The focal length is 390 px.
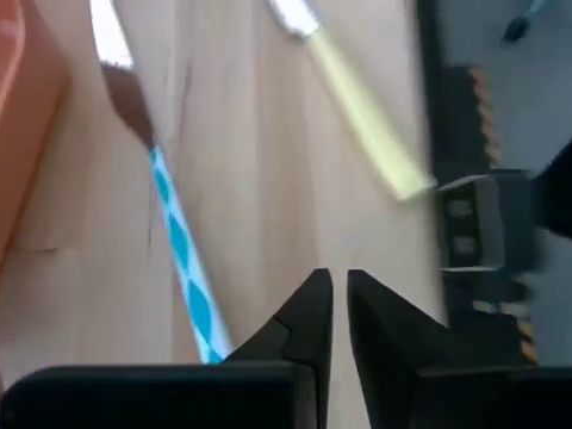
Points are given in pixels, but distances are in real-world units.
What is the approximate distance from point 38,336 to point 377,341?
150mm

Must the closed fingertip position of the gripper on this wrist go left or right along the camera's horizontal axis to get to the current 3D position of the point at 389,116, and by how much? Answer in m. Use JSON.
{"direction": "right", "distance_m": 0.032}

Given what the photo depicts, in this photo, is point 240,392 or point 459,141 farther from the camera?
point 459,141

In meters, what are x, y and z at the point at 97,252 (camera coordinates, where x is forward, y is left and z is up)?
(0.167, 0.080, -0.016)

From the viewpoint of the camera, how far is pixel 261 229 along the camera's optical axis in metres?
0.17

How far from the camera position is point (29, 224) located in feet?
0.55

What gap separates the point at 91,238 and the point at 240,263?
6.4 cm

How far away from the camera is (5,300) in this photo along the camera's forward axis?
6.39 inches

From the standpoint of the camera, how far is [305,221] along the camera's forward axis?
17.1cm

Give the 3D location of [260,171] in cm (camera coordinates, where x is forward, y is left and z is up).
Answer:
(17.4, 1.1, 1.9)

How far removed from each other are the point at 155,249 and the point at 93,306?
0.03 meters

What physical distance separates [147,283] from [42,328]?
0.150ft

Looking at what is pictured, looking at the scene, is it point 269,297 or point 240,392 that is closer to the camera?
point 240,392

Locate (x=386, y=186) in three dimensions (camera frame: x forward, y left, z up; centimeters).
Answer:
(17.5, -4.6, 1.3)

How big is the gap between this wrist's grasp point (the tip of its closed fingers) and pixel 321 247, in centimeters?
6.2

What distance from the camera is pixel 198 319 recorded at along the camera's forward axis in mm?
164

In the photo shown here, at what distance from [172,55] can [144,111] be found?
3.0 centimetres

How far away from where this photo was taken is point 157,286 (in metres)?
0.17

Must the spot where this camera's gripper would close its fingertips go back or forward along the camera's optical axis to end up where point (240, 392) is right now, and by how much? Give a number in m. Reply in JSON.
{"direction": "back", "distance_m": 0.073}

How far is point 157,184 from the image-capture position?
6.77 inches

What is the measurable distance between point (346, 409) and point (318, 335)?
0.11m

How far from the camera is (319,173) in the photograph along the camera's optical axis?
0.573 feet

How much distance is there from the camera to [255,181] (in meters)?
0.17

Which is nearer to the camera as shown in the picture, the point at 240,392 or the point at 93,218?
the point at 240,392

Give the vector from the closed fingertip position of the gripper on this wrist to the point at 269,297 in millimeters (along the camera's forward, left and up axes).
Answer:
(58, 22, -16)
